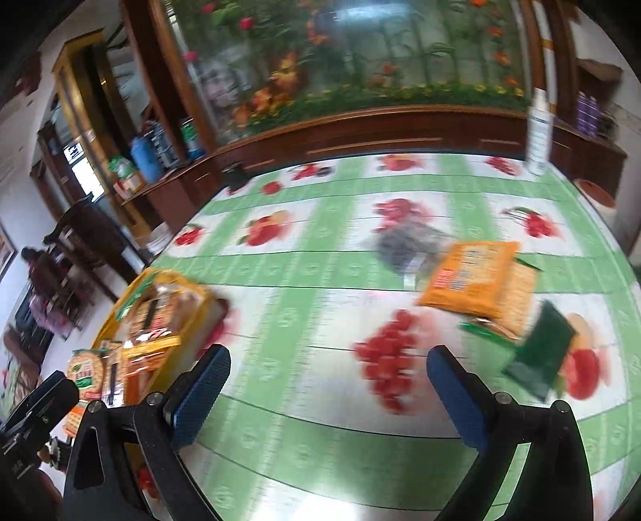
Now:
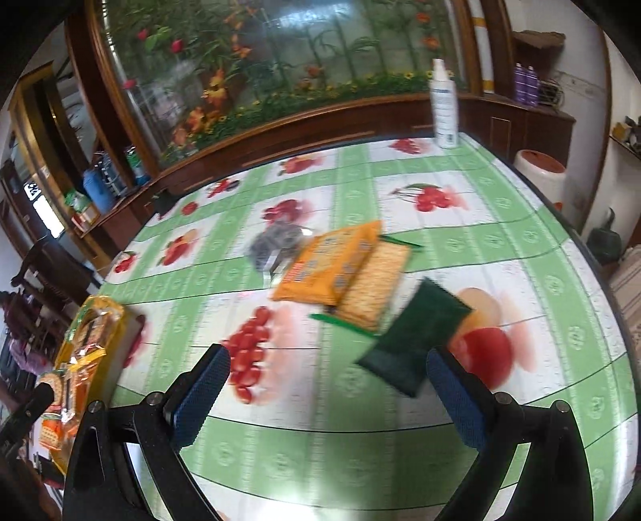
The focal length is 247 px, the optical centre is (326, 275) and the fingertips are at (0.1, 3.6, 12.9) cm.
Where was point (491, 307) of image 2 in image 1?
[587, 331]
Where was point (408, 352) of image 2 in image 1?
[540, 364]
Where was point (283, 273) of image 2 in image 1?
[429, 278]
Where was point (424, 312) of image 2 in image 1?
[549, 331]
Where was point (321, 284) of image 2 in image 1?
[485, 297]
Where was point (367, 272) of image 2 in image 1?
[509, 289]
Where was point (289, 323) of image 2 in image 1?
[434, 330]
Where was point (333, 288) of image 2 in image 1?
[494, 302]
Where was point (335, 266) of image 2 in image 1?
[495, 281]
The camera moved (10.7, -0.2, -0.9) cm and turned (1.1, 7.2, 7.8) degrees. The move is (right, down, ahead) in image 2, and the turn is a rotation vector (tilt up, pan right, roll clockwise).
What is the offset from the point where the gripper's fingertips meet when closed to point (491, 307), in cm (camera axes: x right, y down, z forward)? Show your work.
In image 1: (587, 331)
Lens distortion: too large to triangulate
Depth ≈ 17.0 cm
Right of the camera ≈ 13.6 cm
Down from the camera ≈ 2.6 cm
Offset = (right, down, depth) - fingertips = (13.6, 2.6, 17.0) - (0.1, 3.6, 12.9) = (13.5, -1.0, 4.1) cm
Between the fingers? no
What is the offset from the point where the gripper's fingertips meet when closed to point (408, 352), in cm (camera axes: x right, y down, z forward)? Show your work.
In image 1: (540, 364)
Lens distortion: too large to triangulate
Depth ≈ 16.2 cm
Right of the camera ≈ 5.7 cm
Down from the camera ≈ 5.4 cm
Offset = (right, down, depth) - fingertips = (5.7, 5.4, 16.2) - (0.1, 3.6, 12.9) = (5.6, 1.8, 3.3) cm
Between the fingers? no
